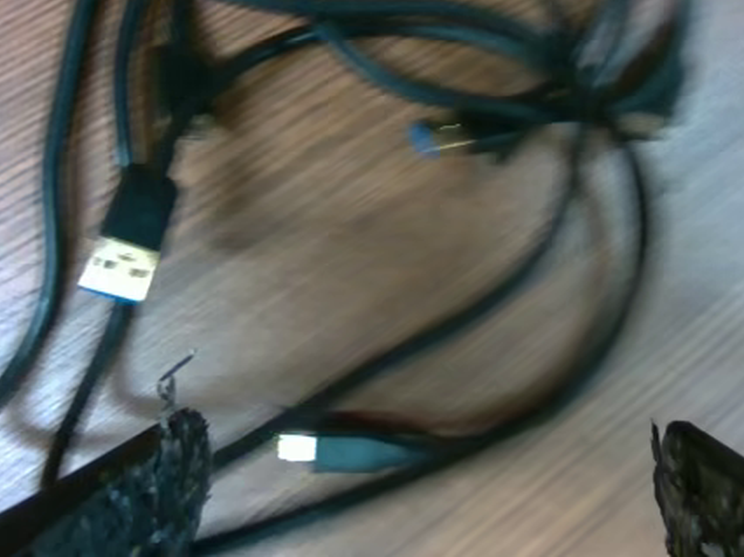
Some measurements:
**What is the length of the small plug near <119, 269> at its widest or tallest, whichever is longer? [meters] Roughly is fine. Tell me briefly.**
Best guess, 0.03 m.

